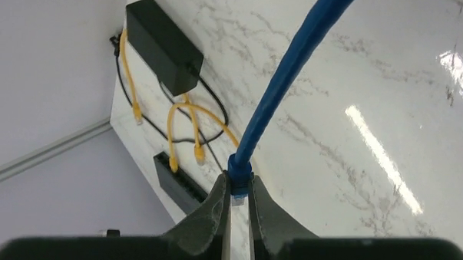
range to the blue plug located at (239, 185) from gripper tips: 10 mm
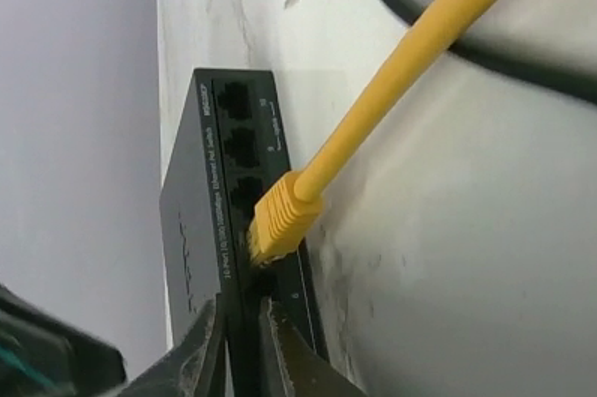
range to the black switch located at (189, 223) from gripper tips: 52 mm
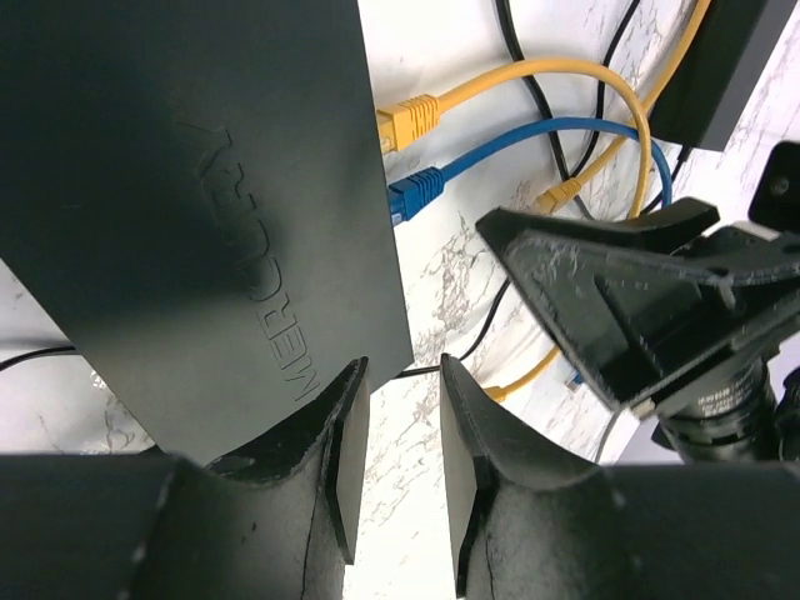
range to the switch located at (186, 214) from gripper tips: 72 mm
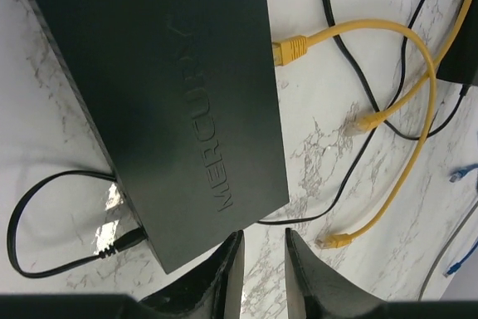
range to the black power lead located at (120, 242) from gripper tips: 87 mm
